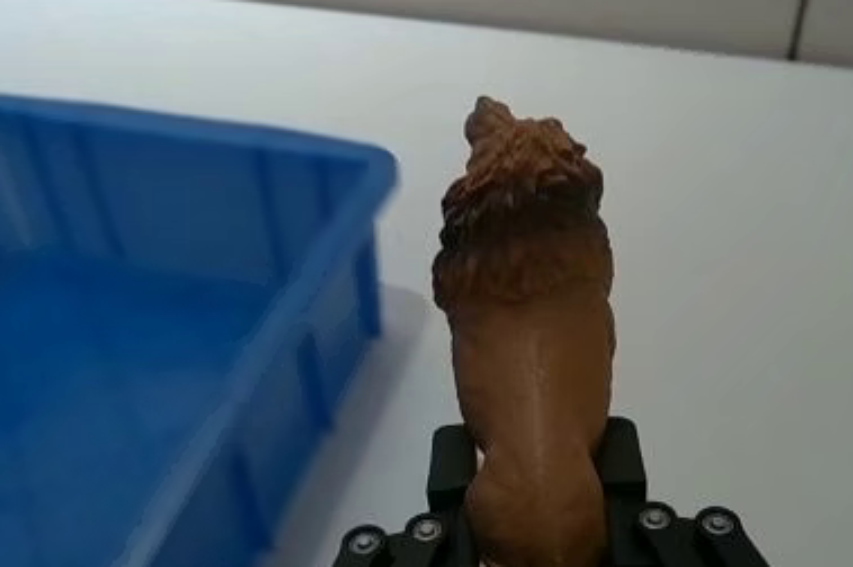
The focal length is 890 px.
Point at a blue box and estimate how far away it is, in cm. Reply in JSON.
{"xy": [156, 124], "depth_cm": 32.9}
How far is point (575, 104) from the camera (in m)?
0.485
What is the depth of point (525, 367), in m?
0.157
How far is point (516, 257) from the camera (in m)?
0.160
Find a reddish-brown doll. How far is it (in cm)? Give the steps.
Position in the image: (525, 325)
Edges: (453, 366), (613, 361)
Apparent size = √((613 − 453)² + (366 − 361)²) = 160 px
Real size ≈ 2.9 cm
Distance from the camera = focal length × real size / apparent size = 890 × 2.9 / 160 = 16.1 cm
